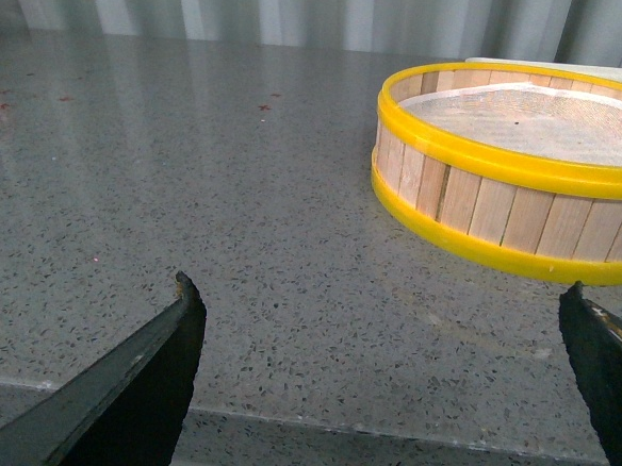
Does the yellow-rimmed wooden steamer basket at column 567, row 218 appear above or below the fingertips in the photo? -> Above.
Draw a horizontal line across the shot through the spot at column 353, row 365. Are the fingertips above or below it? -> Above.
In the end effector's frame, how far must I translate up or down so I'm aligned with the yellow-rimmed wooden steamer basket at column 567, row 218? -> Down 0.035m.
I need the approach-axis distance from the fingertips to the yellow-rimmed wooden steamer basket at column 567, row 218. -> 0.102m.
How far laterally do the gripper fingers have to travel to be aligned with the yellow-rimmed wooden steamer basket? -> Right 0.103m.
